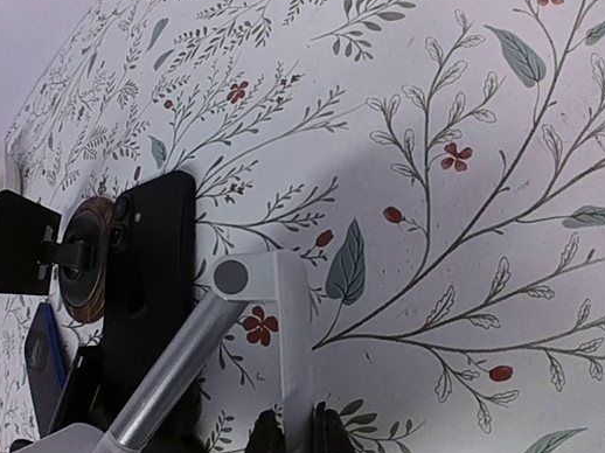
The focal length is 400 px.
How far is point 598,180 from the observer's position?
0.11m

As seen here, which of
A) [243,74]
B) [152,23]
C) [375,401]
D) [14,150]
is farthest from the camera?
[14,150]

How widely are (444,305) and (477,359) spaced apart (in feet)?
0.07

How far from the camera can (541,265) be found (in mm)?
118

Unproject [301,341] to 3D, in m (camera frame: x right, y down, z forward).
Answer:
(0.000, 0.026, 0.088)

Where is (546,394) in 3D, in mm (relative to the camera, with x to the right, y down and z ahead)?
(81, 56, 108)

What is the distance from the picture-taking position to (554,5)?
0.411 feet

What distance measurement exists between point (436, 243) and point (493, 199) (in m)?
0.03

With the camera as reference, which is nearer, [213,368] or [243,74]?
[213,368]

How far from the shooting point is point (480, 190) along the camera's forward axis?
0.439 feet

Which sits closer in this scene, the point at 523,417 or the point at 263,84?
the point at 523,417

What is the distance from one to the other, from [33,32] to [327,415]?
0.56 meters

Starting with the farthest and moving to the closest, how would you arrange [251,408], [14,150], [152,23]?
[14,150] → [152,23] → [251,408]

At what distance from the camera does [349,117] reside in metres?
0.17

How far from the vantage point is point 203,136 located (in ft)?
0.72

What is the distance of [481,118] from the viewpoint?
0.451 ft

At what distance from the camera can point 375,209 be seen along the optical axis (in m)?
0.15

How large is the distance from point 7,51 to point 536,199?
592 millimetres

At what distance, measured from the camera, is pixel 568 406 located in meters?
0.10

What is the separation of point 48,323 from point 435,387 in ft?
0.97

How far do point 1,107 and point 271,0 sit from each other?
49.9 cm

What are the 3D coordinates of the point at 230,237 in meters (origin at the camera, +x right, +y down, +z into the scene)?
(-0.035, 0.005, 0.193)

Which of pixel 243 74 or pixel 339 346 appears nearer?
pixel 339 346
